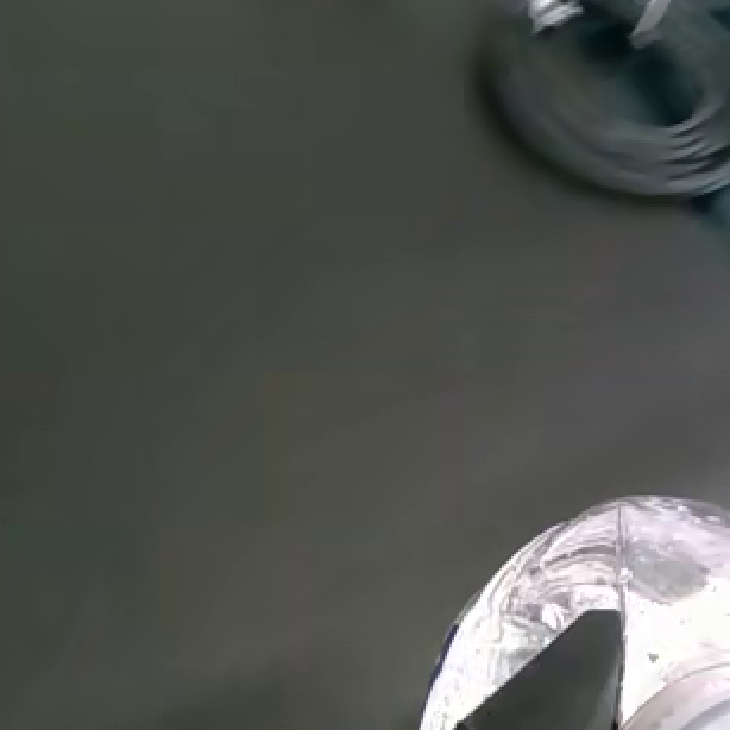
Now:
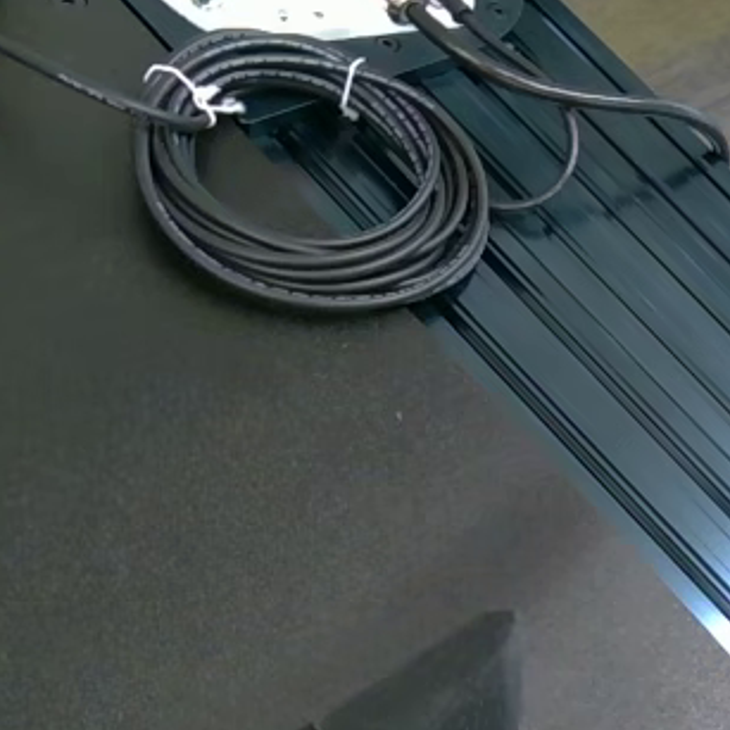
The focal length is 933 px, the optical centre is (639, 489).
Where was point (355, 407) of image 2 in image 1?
[633, 271]
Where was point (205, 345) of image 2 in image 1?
[522, 197]
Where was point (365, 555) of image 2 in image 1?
[632, 387]
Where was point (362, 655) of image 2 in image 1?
[624, 464]
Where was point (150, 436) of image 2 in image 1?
[478, 257]
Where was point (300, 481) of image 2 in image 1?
[587, 319]
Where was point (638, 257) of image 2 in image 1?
out of view
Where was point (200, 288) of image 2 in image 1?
[521, 152]
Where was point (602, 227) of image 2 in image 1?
out of view
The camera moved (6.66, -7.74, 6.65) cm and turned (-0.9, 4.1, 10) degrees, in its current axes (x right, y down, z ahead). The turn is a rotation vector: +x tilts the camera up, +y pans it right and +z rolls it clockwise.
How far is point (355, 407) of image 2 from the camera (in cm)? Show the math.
Match in image 1: (633, 271)
Lens distortion: small
Without the rotation = (633, 271) rotated by (0.9, -4.1, -10) degrees = (527, 265)
Disparity in x = 527 − 355 = 172 px
Pixels from centre = 527 − 639 = -112 px
Depth = (focal length × move right − pixels from centre × move ahead) / disparity = (933 × 6.66 − (-112) × 6.65) / 172 = (6213.78 − (-744.8)) / 172 = 6958.58 / 172 = 40.5 cm
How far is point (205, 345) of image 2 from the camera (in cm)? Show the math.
Match in image 1: (522, 197)
Lens distortion: small
Without the rotation = (522, 197) rotated by (0.9, -4.1, -10) degrees = (402, 208)
Disparity in x = 402 − 205 = 197 px
Pixels from centre = 402 − 639 = -237 px
Depth = (focal length × move right − pixels from centre × move ahead) / disparity = (933 × 6.66 − (-237) × 6.65) / 197 = (6213.78 − (-1576.05)) / 197 = 7789.83 / 197 = 39.5 cm
